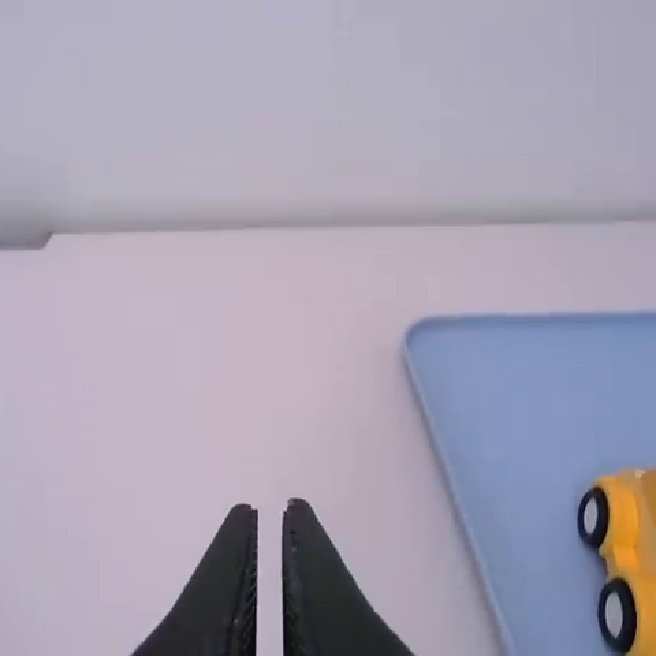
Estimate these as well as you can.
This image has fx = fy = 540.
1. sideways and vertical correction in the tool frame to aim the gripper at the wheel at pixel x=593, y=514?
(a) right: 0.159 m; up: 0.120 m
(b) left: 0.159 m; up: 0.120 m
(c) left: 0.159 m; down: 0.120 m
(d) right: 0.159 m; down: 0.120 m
(d) right: 0.159 m; down: 0.120 m
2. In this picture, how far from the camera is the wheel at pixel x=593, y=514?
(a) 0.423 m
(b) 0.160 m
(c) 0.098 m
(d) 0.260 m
(d) 0.260 m
